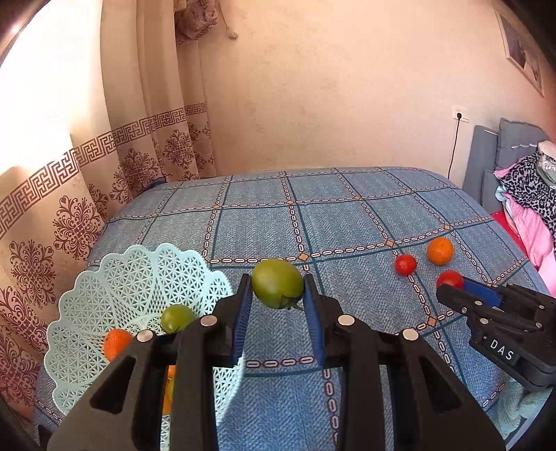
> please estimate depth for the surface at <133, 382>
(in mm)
42
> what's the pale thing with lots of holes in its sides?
it's a pale green plastic basket.
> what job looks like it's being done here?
putting fruit or veg in a basket
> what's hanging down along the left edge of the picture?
a beige patterned curtain
